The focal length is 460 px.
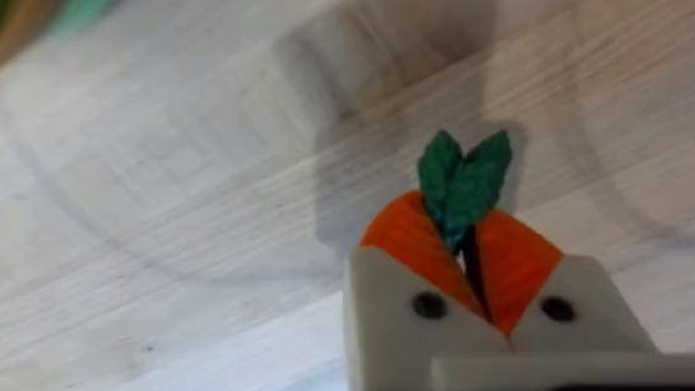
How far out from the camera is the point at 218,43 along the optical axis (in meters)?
0.212

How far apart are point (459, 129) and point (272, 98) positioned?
94 mm

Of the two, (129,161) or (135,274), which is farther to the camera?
(135,274)

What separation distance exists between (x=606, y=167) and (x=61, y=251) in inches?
11.89

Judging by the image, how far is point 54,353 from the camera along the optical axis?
29.3 centimetres

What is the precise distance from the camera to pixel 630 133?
0.783 ft

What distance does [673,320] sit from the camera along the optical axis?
0.294 m

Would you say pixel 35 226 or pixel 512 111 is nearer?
pixel 512 111

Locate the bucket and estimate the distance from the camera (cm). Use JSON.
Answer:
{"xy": [18, 9], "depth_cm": 11.2}

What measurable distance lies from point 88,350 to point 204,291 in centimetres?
9.3

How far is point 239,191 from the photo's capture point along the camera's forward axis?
0.808 ft

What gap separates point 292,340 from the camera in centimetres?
29.3

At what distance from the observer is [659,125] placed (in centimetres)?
23.7

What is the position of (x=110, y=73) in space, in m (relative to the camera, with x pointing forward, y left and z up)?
(0.216, 0.112, 0.058)

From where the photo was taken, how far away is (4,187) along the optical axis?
241mm

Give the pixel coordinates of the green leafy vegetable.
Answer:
[464,181]

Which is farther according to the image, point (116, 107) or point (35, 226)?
point (35, 226)

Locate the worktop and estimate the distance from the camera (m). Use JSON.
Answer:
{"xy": [184, 251], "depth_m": 0.262}

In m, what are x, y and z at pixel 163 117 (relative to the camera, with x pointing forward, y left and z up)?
(0.227, 0.091, 0.038)

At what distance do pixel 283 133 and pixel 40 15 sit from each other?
121 millimetres
